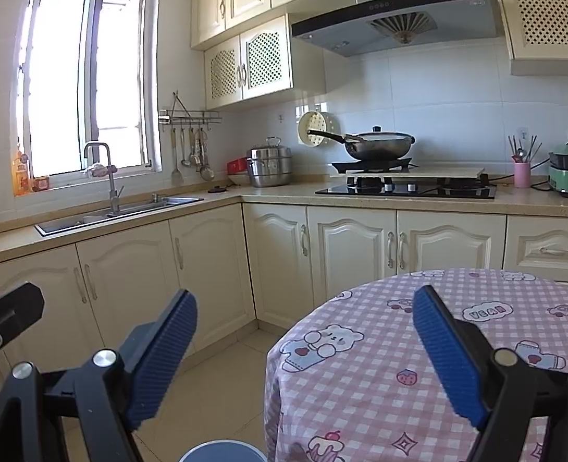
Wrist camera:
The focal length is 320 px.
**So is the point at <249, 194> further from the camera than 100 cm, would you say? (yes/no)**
yes

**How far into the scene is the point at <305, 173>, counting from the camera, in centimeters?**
203.0 cm

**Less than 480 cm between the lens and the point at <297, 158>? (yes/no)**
yes

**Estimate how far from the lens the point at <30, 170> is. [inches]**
50.0 in

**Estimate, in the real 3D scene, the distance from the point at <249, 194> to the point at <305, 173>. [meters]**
0.544 m

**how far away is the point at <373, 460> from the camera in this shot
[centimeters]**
23.8 cm

